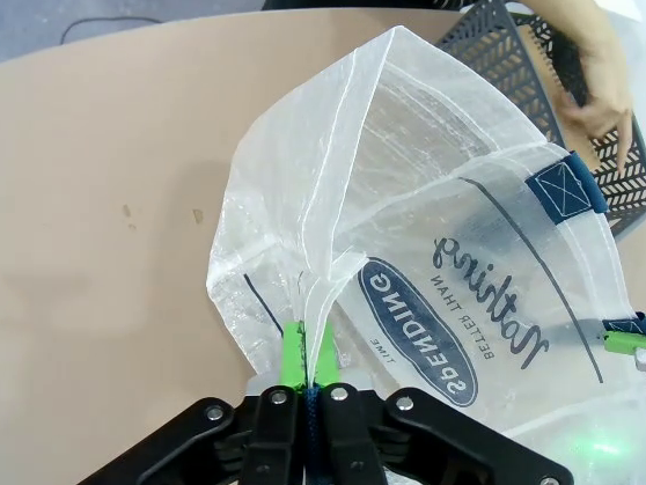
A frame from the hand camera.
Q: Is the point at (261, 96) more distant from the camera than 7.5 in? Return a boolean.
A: true
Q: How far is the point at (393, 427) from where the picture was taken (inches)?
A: Somewhere near 3.9 in.
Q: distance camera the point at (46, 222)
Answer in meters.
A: Somewhere near 0.291 m.
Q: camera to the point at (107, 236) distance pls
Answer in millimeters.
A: 309 mm.
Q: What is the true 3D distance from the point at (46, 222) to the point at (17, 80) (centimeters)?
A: About 14.1 cm, straight-line.
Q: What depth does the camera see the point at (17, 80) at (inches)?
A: I'd estimate 11.4 in.
